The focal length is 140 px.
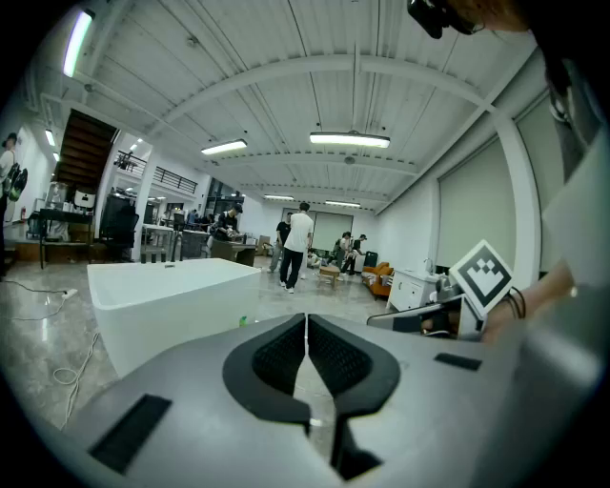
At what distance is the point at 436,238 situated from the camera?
205.2 centimetres

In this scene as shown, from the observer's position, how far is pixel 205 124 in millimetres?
2000

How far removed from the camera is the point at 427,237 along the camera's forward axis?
2.21 m

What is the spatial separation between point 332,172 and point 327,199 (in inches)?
63.35

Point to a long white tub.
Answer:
[162,295]

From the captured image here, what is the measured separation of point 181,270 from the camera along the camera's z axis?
102.9cm

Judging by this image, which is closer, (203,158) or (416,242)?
(416,242)

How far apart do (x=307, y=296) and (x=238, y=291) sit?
1.61 metres

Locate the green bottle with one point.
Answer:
(242, 323)

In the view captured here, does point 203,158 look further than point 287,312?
Yes

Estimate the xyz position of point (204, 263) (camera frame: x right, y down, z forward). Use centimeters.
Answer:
(-111.0, 22.4, 141.5)

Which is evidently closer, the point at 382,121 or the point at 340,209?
the point at 382,121

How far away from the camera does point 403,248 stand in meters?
3.19

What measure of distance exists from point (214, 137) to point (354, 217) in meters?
5.02

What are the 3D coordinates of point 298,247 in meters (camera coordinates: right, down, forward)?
(-0.095, 0.071, 2.637)

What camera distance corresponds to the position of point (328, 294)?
287.1cm

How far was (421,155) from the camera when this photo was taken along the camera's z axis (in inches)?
78.93

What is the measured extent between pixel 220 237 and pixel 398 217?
14.944 feet

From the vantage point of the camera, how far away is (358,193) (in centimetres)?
447.0
